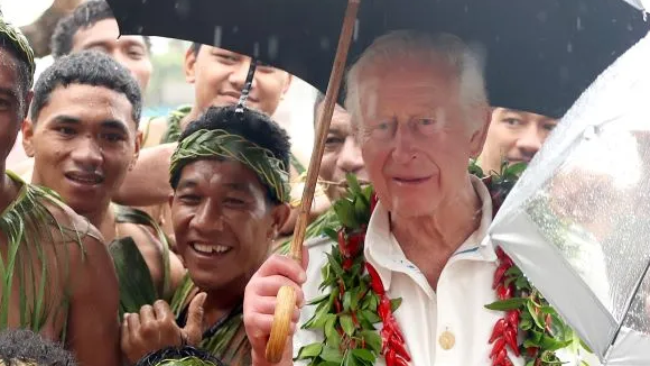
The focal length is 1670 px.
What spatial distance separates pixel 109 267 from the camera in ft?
16.0

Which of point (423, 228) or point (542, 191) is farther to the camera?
point (423, 228)

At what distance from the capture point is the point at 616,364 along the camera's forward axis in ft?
13.5

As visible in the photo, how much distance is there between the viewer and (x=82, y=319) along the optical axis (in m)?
4.77

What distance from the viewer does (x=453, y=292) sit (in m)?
4.41

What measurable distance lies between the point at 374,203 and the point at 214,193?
29.3 inches

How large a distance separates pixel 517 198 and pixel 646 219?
1.01 ft

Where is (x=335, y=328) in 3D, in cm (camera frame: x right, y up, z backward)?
(3, -38, -436)

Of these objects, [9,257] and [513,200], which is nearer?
[513,200]

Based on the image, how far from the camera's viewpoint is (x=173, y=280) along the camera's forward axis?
18.7ft

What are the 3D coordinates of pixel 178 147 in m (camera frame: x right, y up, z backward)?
(-0.47, 0.11, -5.36)

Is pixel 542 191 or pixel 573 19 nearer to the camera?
pixel 542 191

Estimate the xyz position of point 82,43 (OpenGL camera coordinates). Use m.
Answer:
(-1.14, 0.65, -7.89)

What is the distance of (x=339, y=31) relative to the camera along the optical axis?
4948mm

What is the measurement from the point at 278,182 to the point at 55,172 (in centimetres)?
83

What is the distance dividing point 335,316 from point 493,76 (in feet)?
3.17

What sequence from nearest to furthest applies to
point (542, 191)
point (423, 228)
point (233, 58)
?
point (542, 191) → point (423, 228) → point (233, 58)

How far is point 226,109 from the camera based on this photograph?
541 centimetres

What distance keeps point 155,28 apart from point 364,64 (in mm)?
796

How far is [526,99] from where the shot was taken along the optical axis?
4.93m

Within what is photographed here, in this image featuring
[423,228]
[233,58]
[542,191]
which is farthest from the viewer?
[233,58]

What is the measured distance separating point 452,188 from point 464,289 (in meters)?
0.27

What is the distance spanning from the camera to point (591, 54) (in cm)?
475
